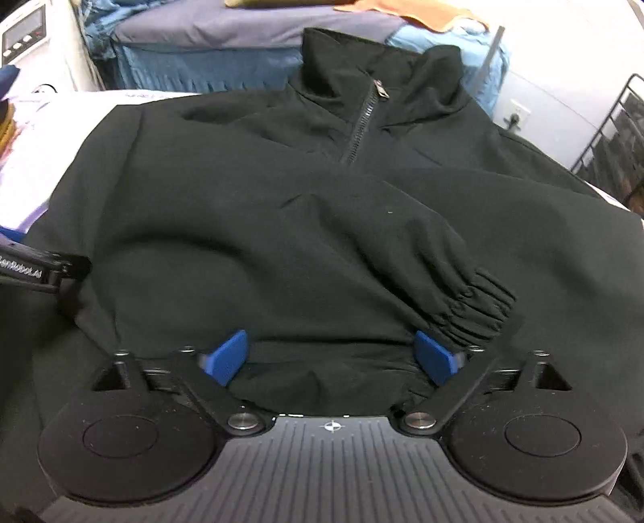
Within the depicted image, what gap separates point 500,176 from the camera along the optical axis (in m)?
0.196

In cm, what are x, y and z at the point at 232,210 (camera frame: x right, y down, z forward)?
(-5.6, -2.9, 16.9)

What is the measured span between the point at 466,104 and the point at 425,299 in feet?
0.727

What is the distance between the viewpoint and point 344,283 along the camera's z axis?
15.1 centimetres

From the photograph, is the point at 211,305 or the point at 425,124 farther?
the point at 425,124

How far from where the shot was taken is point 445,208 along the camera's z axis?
0.185 m

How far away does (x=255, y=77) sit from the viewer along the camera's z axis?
64.6 cm

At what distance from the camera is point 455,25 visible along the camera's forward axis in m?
0.446

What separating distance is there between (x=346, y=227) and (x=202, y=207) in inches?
3.48

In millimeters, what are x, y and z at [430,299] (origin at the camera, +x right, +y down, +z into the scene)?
(54, 20, 149)

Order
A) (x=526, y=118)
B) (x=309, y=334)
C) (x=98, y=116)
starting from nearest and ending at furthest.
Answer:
(x=309, y=334)
(x=98, y=116)
(x=526, y=118)

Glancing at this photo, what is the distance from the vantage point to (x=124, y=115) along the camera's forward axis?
0.828 feet

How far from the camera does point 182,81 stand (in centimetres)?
82.9

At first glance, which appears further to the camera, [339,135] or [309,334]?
[339,135]

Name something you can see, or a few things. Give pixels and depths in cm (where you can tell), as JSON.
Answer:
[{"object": "wall socket", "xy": [516, 109], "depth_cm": 91.3}, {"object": "black metal rack", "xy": [616, 133]}, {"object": "black zip-up jacket", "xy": [322, 193], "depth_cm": 17.5}, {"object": "orange cloth", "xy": [407, 12], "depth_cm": 44.3}, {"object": "white appliance", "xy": [28, 31]}]

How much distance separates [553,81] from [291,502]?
129.1cm

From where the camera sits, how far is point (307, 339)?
0.482ft

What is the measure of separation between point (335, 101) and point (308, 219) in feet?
0.521
